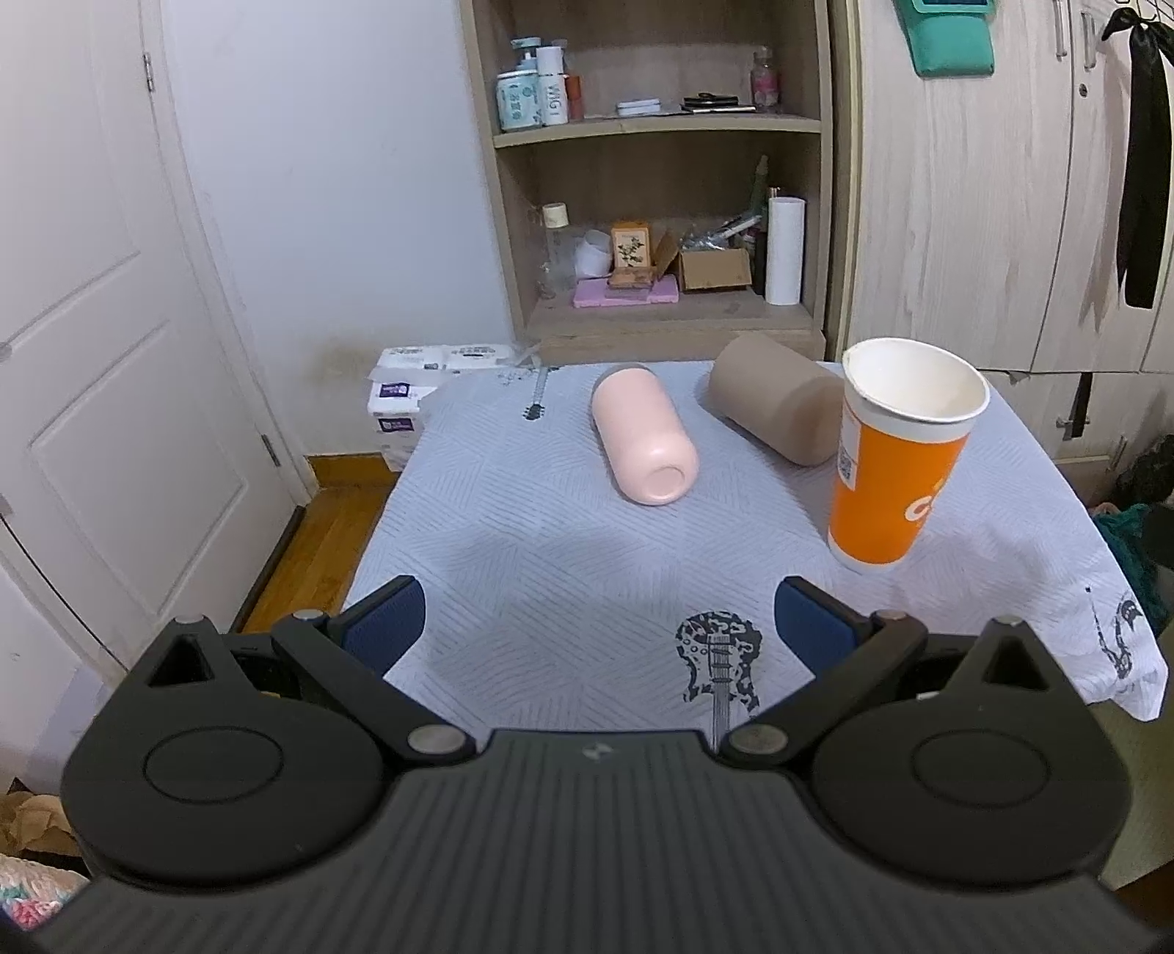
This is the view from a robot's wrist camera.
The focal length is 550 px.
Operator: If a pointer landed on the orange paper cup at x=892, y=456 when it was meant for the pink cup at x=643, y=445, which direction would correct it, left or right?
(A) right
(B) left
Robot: (B) left
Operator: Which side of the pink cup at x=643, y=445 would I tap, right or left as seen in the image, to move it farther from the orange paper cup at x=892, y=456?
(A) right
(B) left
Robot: (A) right
